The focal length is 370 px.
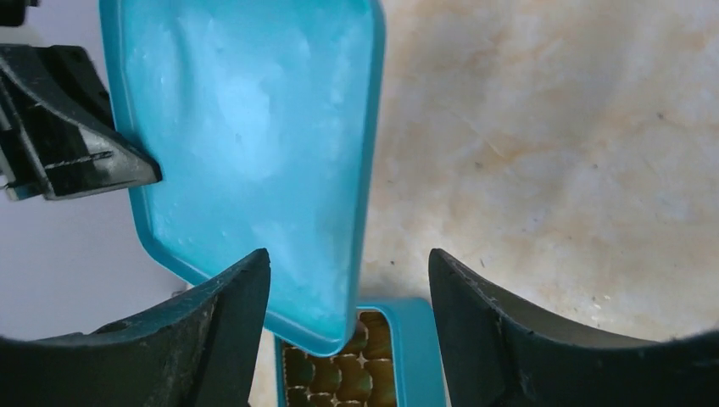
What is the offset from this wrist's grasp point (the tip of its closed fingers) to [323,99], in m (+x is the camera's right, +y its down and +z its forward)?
(-0.012, -0.066, 0.007)

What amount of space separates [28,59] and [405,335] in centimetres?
32.9

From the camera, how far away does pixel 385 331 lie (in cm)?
32.0

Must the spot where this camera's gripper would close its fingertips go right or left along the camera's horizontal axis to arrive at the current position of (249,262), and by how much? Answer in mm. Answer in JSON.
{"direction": "left", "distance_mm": 33}

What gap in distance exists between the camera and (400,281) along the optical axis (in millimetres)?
369

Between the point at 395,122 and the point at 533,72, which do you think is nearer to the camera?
the point at 533,72

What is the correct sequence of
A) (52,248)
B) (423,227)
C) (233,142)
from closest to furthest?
(233,142) → (423,227) → (52,248)

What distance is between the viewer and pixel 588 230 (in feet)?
0.835

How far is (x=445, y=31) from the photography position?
1.147 ft

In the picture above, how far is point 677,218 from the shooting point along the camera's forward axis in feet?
0.726

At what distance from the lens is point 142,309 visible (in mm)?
777

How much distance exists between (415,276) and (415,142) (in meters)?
0.133

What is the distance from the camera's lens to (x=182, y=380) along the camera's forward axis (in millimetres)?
73

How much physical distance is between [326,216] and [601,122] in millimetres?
209

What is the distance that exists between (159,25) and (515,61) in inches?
10.17

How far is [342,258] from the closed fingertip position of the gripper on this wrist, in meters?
0.031

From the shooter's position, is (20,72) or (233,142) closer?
(233,142)

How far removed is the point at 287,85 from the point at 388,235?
24.4 cm

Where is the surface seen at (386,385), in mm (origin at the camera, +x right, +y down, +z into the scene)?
(23, 157, 320)

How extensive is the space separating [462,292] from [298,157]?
0.339ft

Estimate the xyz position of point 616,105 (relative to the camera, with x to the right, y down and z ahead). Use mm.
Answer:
(175, -68, 247)

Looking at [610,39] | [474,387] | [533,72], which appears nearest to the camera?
[474,387]

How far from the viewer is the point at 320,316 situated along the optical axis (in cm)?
20.0

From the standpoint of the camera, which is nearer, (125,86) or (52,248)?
(125,86)

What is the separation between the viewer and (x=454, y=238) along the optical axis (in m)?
0.329

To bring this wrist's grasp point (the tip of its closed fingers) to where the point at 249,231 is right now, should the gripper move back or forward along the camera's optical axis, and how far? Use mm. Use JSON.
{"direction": "forward", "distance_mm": 60}

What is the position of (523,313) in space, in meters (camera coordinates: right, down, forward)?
(0.038, 0.025, 0.084)
